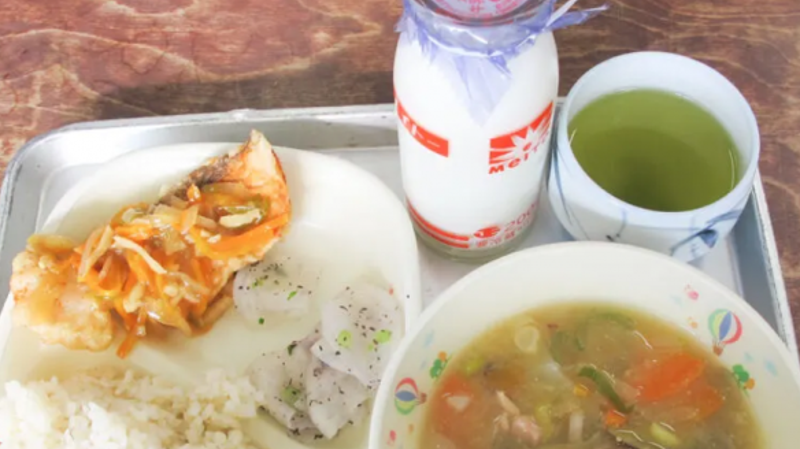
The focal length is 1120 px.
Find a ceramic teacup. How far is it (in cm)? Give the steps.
Location: (633, 219)
Edges: (603, 238), (707, 66)
Apparent size = sqrt((707 - 603)^2 + (238 - 66)^2) = 201 px
Actual size ≈ 7.6 cm
Depth = focal length * actual size / apparent size = 1120 * 7.6 / 201 = 42.3 cm
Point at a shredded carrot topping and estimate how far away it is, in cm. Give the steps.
Location: (167, 255)
Edges: (80, 282), (288, 214)
Apparent size = sqrt((288 - 80)^2 + (282 - 214)^2) = 219 px
Actual size ≈ 9.0 cm
Depth = focal length * actual size / apparent size = 1120 * 9.0 / 219 = 46.0 cm
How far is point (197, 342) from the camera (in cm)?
47.5
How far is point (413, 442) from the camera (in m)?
0.38
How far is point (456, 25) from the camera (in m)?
0.35
